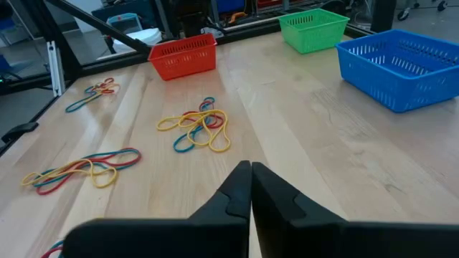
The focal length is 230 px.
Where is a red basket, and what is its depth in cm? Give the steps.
Pixel: (182, 57)
Opposite edges: (152, 64), (215, 49)
Size in pixels = √((215 − 152)² + (64 − 49)²) = 65 px
True size ≈ 13.8 cm
Distance from the camera = focal length × true size ÷ size in pixels = 230 × 13.8 ÷ 65 = 48.8 cm
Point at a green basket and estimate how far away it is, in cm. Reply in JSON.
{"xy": [313, 28], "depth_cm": 47.3}
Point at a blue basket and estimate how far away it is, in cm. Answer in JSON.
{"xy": [399, 64], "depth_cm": 38.0}
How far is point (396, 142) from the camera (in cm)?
26.0
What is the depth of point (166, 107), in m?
0.424
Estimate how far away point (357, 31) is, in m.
0.524
